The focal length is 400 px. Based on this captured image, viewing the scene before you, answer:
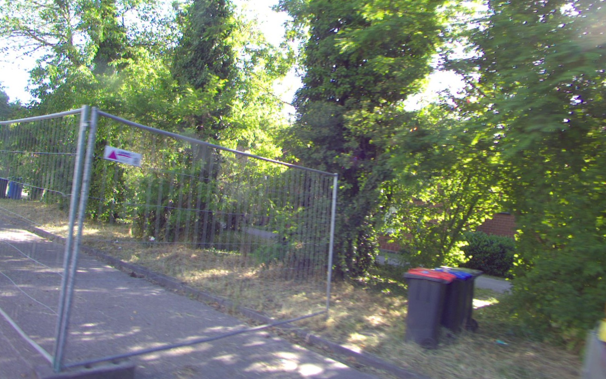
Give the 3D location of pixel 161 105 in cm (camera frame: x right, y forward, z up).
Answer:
(-323, 898, 183)

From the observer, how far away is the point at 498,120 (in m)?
4.98

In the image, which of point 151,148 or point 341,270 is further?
point 151,148

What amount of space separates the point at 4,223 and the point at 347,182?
10.2 meters

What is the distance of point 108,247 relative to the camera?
8.71 m

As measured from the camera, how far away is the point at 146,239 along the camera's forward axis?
404 inches

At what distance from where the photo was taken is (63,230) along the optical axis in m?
10.3

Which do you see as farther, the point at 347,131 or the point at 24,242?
the point at 24,242

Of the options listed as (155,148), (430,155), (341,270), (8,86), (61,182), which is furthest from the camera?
(8,86)

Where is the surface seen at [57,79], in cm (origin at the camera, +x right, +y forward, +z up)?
(-748, 1184, 323)

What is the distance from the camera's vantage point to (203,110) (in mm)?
8256

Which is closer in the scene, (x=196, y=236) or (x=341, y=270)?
(x=341, y=270)

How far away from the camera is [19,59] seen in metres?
15.4

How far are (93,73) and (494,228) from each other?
1939 cm

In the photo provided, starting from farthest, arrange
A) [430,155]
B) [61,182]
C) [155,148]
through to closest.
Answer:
1. [61,182]
2. [155,148]
3. [430,155]

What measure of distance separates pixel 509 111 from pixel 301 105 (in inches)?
136

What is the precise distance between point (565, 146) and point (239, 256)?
23.4ft

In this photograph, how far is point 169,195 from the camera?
28.9 ft

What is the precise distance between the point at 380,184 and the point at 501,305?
4474 mm

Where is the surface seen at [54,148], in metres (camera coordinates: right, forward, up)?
(-10.54, 16.41, 1.69)

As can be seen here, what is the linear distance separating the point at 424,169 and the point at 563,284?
237 centimetres

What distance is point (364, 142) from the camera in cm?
867

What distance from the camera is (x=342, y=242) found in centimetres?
721
